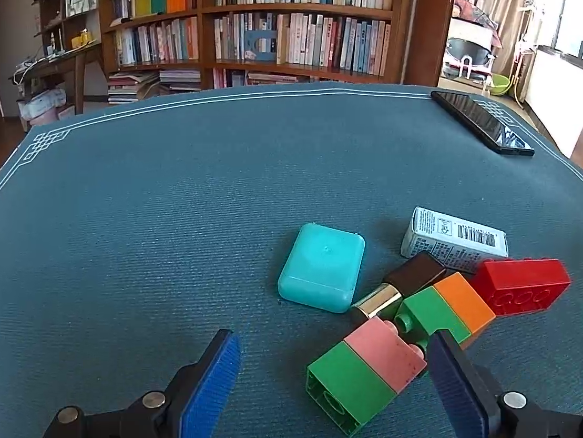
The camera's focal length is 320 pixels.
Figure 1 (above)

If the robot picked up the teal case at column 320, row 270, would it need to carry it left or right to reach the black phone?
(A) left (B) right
(B) right
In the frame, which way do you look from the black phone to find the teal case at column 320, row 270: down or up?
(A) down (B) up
(A) down
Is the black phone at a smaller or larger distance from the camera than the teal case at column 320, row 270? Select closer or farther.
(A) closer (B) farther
(B) farther
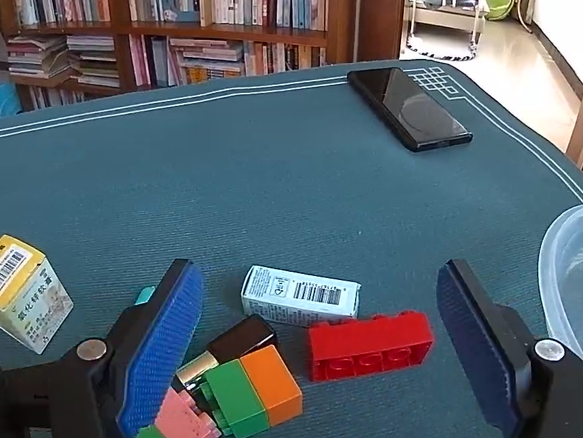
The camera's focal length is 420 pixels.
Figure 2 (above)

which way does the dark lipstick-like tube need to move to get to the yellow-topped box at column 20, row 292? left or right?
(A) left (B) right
(A) left
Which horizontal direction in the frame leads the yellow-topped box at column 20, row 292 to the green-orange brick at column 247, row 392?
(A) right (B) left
(A) right
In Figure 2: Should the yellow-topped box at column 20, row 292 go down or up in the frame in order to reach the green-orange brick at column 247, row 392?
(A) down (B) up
(A) down
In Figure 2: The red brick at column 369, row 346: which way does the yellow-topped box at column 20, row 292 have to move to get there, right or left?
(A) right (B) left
(A) right
